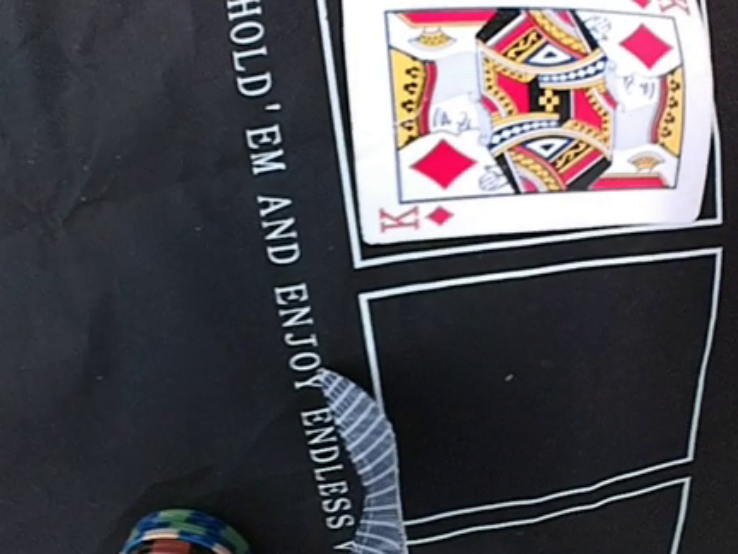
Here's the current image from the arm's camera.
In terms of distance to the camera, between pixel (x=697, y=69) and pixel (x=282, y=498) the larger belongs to pixel (x=282, y=498).
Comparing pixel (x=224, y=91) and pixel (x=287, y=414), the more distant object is pixel (x=287, y=414).
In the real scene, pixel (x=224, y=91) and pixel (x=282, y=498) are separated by 11 cm, point to point.
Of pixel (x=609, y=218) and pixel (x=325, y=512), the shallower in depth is pixel (x=609, y=218).
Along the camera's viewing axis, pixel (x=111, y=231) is 13 cm out.
